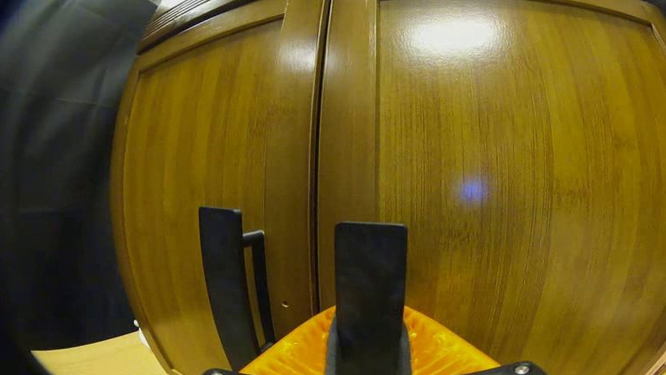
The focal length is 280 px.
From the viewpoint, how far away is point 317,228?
0.156m

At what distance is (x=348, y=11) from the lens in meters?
0.150

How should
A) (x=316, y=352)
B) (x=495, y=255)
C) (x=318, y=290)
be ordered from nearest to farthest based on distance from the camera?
1. (x=316, y=352)
2. (x=495, y=255)
3. (x=318, y=290)

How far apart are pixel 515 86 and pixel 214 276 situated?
0.198 m

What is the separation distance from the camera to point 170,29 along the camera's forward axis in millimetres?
229

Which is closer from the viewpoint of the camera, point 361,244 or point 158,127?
point 361,244

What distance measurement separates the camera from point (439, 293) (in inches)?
5.08

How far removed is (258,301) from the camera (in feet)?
0.554

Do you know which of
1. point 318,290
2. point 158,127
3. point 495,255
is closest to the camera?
point 495,255

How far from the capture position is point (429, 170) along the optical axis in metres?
0.132

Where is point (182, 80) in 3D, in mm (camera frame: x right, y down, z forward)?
(-143, -110, 213)

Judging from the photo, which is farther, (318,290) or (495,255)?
(318,290)

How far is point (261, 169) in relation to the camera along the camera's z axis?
0.576 feet

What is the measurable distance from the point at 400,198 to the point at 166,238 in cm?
20.8

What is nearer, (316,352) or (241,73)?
(316,352)

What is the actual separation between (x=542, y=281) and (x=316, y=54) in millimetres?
201

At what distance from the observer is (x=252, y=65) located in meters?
0.182

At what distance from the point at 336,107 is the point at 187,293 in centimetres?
21.7

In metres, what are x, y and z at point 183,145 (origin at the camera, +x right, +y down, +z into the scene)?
(-0.127, -0.038, 0.208)

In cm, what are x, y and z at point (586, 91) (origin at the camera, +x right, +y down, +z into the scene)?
(13.5, -5.9, 9.4)

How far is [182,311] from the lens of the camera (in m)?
0.217

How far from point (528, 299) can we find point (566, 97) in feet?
0.409

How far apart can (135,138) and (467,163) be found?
1.006ft
